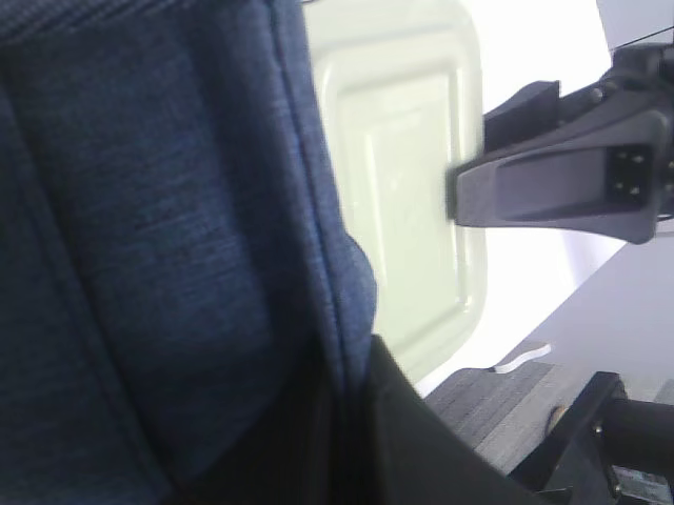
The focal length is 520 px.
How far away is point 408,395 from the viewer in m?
0.091

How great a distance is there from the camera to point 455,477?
67 millimetres

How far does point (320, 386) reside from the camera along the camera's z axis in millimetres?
93

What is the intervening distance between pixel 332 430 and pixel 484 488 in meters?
0.028

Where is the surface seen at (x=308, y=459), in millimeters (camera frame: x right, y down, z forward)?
(-4, 31, 72)

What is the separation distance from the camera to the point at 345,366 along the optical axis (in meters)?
0.099

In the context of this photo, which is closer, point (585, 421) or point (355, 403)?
point (355, 403)

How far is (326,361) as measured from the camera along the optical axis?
0.334 feet

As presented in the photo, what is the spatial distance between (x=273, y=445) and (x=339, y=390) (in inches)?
0.84

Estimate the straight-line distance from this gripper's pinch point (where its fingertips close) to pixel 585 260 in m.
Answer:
0.599

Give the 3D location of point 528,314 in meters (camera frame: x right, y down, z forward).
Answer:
(0.201, 0.083, 0.549)

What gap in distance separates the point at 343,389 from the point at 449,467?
29mm

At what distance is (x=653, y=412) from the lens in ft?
1.713

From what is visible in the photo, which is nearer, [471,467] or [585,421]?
[471,467]

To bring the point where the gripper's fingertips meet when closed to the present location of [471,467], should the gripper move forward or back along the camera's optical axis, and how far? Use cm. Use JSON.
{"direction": "back", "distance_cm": 5.1}

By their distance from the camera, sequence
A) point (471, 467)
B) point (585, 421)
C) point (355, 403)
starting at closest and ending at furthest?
point (471, 467), point (355, 403), point (585, 421)

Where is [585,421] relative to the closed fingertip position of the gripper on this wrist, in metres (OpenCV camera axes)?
(0.250, 0.158, 0.411)

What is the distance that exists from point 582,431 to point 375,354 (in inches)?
20.22

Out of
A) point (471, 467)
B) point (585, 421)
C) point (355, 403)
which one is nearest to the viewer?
point (471, 467)

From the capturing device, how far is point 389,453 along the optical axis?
7.3 cm

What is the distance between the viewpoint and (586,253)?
64.2cm

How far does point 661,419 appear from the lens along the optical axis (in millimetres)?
513

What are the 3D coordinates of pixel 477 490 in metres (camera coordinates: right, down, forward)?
(0.017, 0.031, 0.064)

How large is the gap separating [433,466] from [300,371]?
3.6cm
